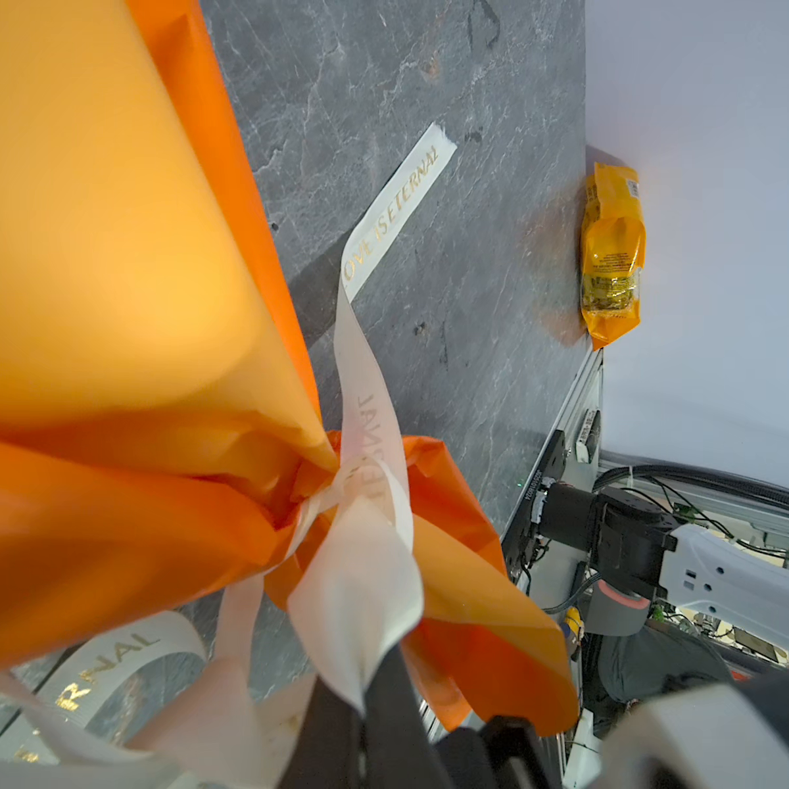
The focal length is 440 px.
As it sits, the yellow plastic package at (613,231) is 2.2 inches tall.
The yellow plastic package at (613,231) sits 19.4 inches from the camera.
